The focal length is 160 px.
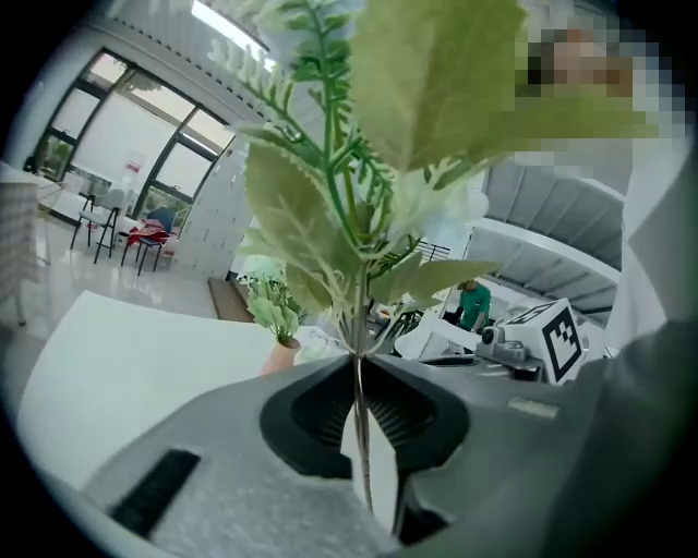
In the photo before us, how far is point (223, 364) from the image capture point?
0.814 feet

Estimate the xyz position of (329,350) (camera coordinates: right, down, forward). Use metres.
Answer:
(-0.080, 0.252, 0.531)

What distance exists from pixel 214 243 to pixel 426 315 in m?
2.940

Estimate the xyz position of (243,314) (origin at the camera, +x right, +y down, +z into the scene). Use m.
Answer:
(-1.287, 0.445, 1.705)

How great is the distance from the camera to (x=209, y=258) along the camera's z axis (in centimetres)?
210.0

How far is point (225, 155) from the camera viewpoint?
1.867 meters

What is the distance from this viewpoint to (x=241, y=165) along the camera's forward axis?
6.540 ft

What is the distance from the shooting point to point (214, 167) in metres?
1.712

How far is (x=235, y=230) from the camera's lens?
7.471 feet

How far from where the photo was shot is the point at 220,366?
0.240 m

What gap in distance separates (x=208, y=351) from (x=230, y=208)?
274.0 cm

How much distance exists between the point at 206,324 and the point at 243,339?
0.336 ft

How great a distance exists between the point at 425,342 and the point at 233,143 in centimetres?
362.2

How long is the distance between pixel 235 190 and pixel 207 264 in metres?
1.239

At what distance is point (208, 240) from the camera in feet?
6.589

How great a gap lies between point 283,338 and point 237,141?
11.377ft

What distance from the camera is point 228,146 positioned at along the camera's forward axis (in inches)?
73.48

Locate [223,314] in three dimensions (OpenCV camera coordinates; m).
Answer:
(-1.417, 0.411, 1.497)
